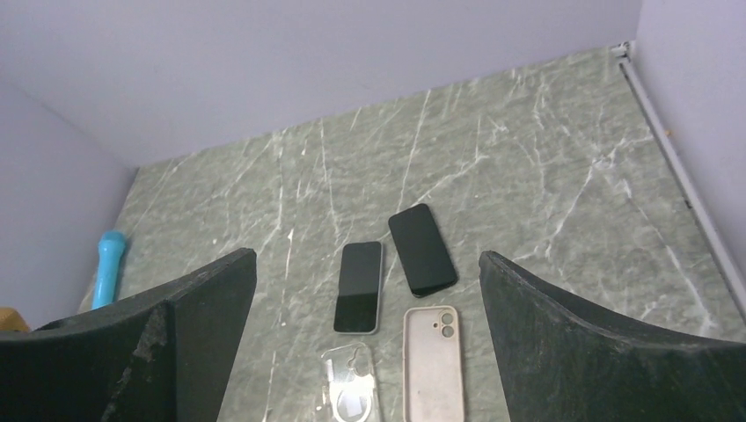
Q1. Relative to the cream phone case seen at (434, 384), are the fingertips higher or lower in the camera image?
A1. higher

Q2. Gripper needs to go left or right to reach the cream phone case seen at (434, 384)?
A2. right

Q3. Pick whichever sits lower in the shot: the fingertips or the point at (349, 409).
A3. the point at (349, 409)

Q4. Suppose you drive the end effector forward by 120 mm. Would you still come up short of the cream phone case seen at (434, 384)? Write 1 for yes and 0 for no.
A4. 0

